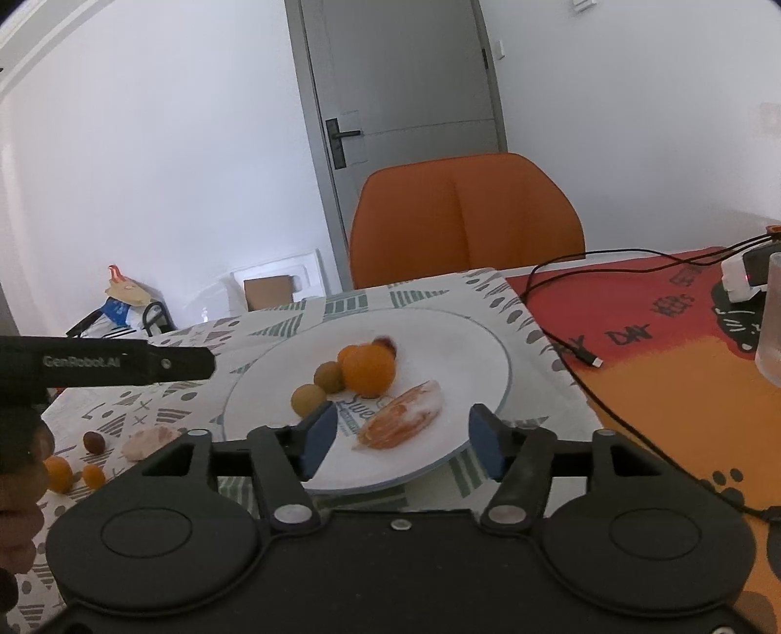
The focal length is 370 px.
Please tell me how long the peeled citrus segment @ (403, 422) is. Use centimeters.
about 7.0 centimeters
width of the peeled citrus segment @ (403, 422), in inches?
about 1.1 inches
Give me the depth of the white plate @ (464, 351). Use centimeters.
about 27.9 centimeters
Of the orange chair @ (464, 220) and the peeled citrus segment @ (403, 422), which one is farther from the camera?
the orange chair
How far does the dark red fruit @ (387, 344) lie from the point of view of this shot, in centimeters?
about 30.5 centimeters
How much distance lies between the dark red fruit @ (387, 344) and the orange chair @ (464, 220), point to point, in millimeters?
about 521 millimeters
